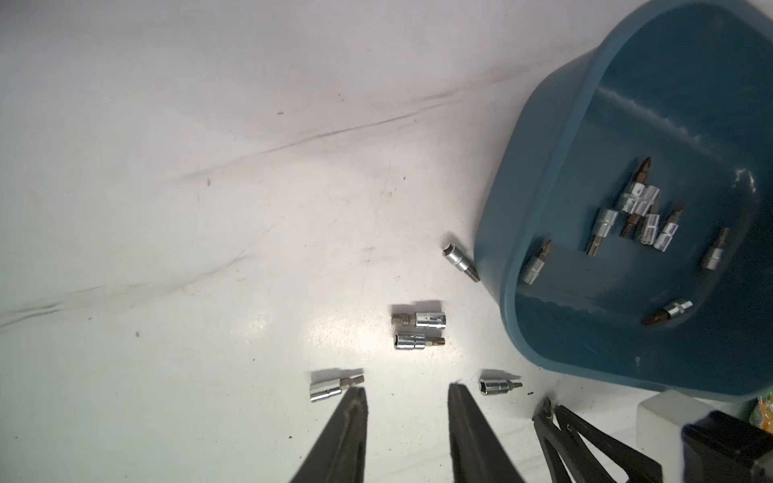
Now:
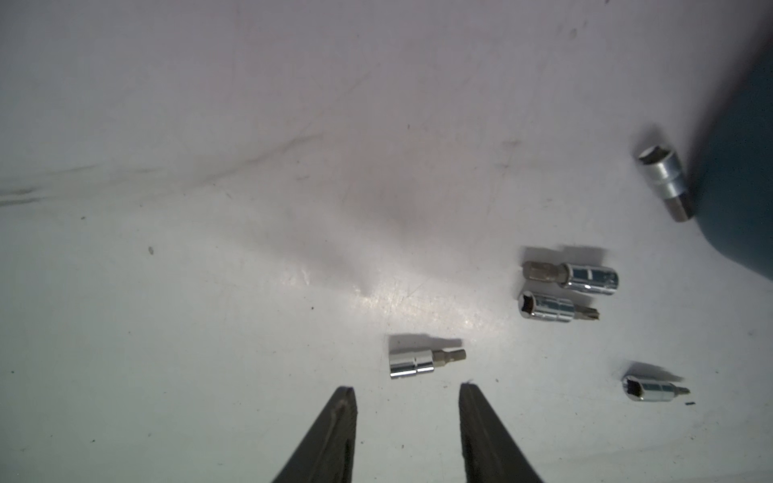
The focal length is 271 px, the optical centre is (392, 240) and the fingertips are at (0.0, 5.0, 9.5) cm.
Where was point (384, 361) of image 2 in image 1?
[307, 390]
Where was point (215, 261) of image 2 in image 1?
[184, 336]
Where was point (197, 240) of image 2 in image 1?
[171, 324]
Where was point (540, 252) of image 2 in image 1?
[401, 306]
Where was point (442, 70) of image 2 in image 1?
[320, 216]
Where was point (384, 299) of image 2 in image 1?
[303, 348]
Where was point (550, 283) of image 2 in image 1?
[408, 325]
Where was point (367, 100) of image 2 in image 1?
[278, 234]
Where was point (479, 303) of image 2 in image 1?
[368, 343]
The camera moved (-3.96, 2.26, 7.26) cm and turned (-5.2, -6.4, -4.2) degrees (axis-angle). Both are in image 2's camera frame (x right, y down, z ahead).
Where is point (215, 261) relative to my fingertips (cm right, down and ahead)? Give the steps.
In image 1: (184, 336)
Lens distortion: small, but non-square pixels can throw off triangulation
Estimated depth ≈ 11.1 cm
Right of the camera = (x - centre x) · depth / focal length = (215 - 392) · 11.1 / 271 = -7.2 cm
Down from the camera = (y - centre y) · depth / focal length = (261 - 240) · 11.1 / 271 = 0.9 cm
From the fingertips = (right, down, depth) - fingertips = (-7.2, 0.9, 11.1) - (0.0, 5.0, 9.5) = (-7.2, -4.1, 1.6) cm
Between the fingers? no
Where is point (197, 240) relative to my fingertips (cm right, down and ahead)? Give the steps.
In image 1: (171, 324)
Lens distortion: small, but non-square pixels can throw off triangulation
Estimated depth ≈ 10.7 cm
Right of the camera = (x - centre x) · depth / focal length = (197 - 392) · 10.7 / 271 = -7.7 cm
Down from the camera = (y - centre y) · depth / focal length = (240 - 240) · 10.7 / 271 = 0.0 cm
From the fingertips = (right, down, depth) - fingertips = (-7.7, 0.0, 10.7) - (0.0, 5.0, 9.5) = (-7.7, -5.0, 1.2) cm
Between the fingers? no
